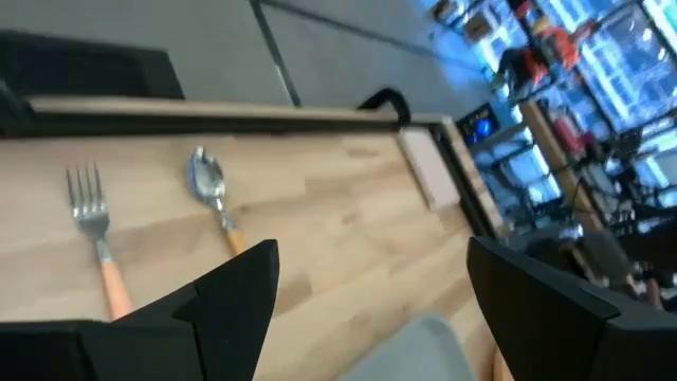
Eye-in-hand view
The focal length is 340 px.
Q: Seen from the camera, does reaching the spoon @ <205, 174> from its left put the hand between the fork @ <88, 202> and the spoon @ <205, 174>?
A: yes
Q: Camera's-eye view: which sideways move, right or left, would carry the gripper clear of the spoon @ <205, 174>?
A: right
